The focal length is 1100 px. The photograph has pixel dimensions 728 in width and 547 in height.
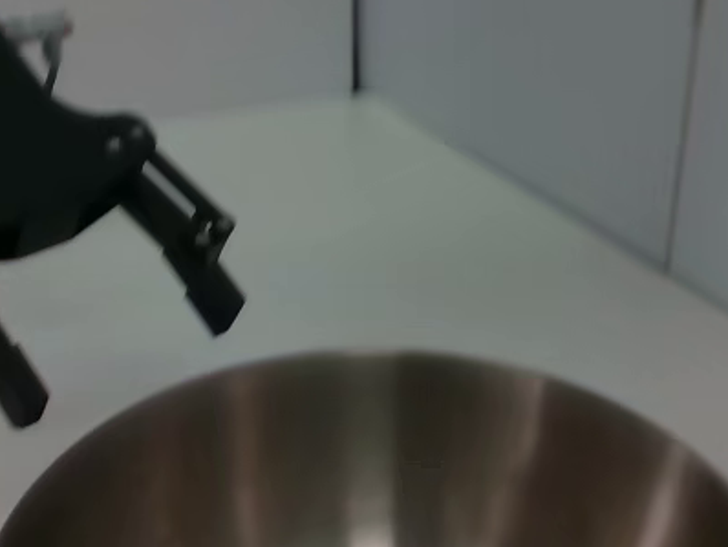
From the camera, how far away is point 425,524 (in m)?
0.423

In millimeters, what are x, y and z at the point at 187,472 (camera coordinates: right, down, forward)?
(-64, 73, 406)

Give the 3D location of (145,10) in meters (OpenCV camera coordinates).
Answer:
(-0.166, -0.201, 0.836)

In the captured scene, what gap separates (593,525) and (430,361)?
8.3 cm

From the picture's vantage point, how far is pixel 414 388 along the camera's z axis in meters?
0.427

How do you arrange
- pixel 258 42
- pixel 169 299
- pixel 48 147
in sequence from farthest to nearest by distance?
pixel 258 42, pixel 169 299, pixel 48 147

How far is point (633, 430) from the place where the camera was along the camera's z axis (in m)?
0.383

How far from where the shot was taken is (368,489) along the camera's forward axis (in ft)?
1.409

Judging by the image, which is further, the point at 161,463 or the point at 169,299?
the point at 169,299

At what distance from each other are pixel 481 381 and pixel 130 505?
5.31 inches

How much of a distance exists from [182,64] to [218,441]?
20.37 inches

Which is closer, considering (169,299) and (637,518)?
(637,518)

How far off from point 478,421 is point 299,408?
69 millimetres

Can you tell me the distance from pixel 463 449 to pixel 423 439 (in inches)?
0.63

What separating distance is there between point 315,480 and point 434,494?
46 mm

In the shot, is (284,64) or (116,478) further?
(284,64)

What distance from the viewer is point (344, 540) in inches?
16.70

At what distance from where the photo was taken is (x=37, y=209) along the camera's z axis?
32.8cm

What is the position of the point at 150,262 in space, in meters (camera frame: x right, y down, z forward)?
(-0.129, -0.007, 0.670)

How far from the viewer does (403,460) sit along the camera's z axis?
16.85 inches

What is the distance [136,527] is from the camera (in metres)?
0.388

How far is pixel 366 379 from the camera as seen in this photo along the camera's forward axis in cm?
42.9

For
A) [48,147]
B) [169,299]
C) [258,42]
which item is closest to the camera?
[48,147]
